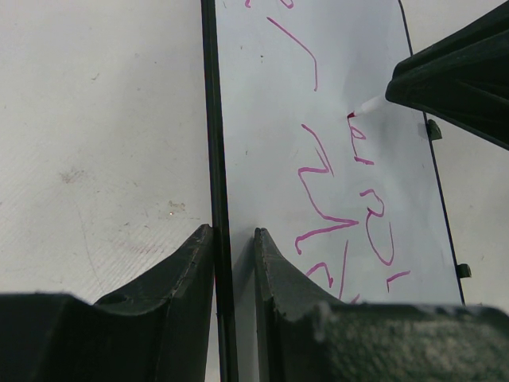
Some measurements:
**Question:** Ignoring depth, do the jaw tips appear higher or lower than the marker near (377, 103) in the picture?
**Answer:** In the picture, the jaw tips appear lower than the marker near (377, 103).

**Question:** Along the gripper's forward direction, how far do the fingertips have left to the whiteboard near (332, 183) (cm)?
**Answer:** That'd be 5 cm.

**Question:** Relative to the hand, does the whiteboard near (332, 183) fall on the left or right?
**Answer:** My answer: right.

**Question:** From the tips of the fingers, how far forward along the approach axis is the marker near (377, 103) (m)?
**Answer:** 0.15 m forward.

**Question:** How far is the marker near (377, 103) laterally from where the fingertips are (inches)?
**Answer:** Approximately 4 in right.

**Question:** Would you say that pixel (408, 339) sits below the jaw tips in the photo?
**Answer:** Yes.

